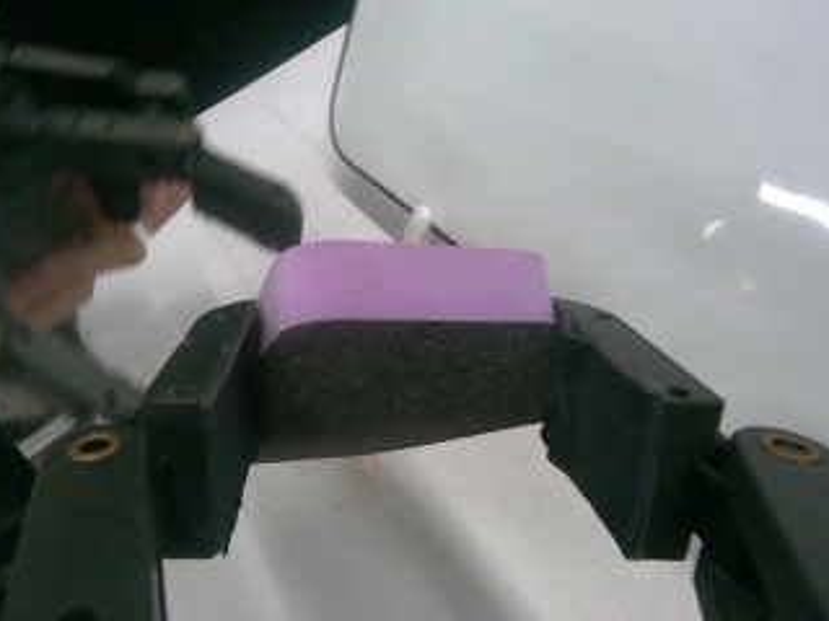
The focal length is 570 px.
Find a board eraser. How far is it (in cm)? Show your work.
Pixel: (408, 327)
Edges: (262, 350), (553, 350)
Apparent size = 553 - 262 = 291 px
Physical size ≈ 4.7 cm
Distance = focal length × physical size / apparent size = 570 × 4.7 / 291 = 9.2 cm
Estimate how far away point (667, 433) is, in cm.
6.9
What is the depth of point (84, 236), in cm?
20.7
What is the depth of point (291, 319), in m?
0.084
